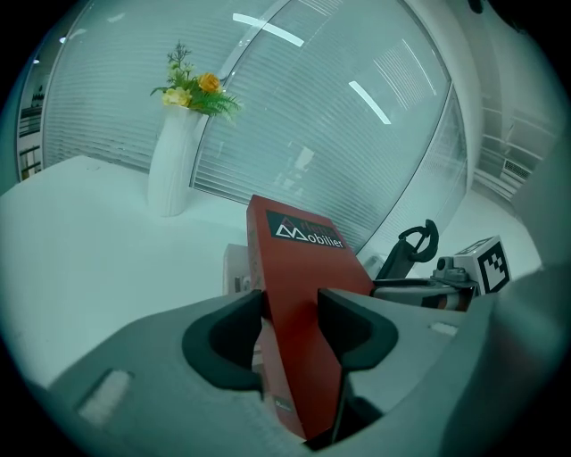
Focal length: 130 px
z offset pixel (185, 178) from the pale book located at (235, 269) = 47 mm
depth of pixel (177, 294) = 149 mm
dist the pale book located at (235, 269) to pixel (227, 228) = 164 mm
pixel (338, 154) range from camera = 497 mm
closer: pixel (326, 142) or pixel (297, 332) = Pixel (297, 332)
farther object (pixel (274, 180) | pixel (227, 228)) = Pixel (274, 180)
